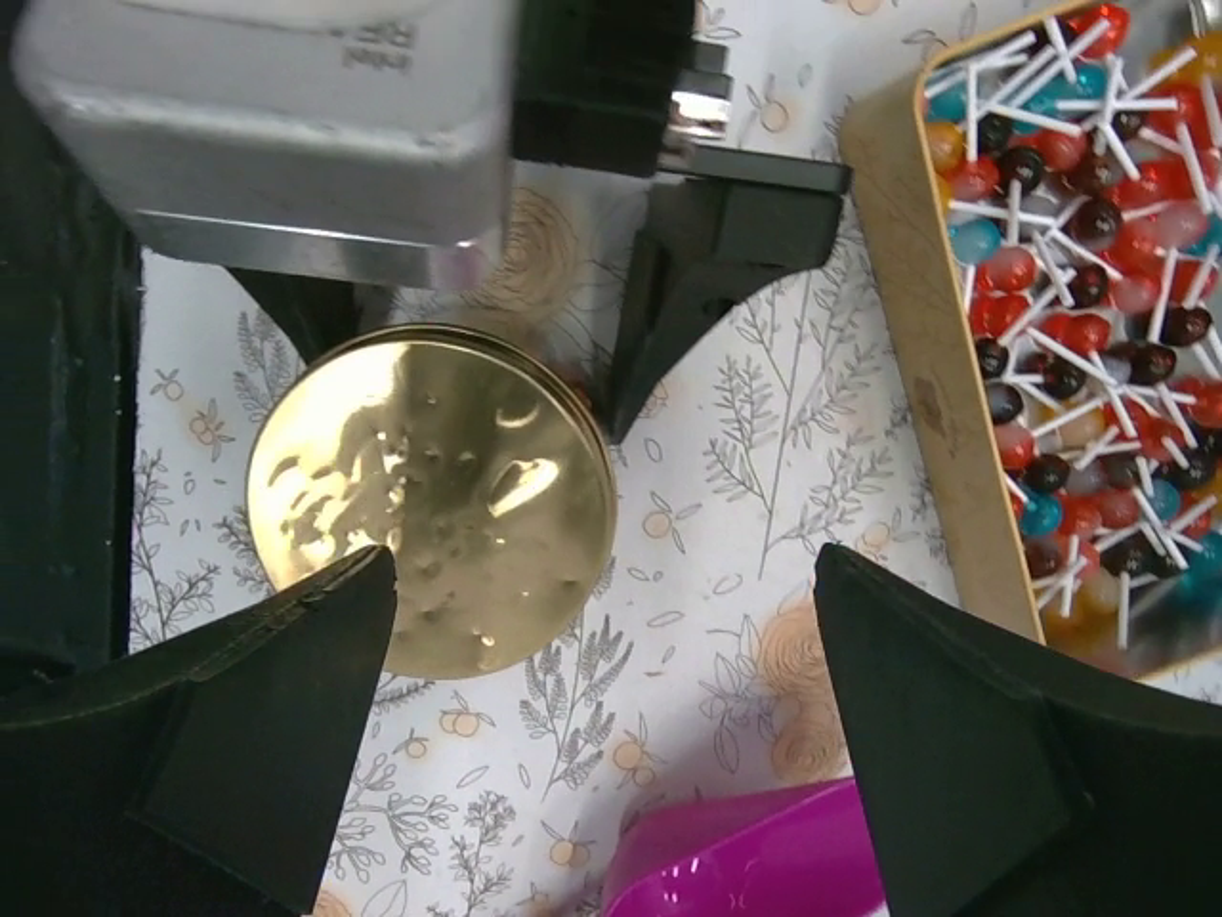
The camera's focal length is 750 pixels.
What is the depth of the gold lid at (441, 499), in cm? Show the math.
Actual span ≈ 7.9 cm
Opposite edges: (292, 388), (581, 604)
Apparent span = sqrt((581 - 292)^2 + (604 - 388)^2) = 361 px
Depth = focal length * actual span / apparent span = 750 * 7.9 / 361 = 16.4 cm
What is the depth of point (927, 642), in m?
0.10
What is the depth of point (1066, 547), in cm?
24.9
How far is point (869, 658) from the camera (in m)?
0.12
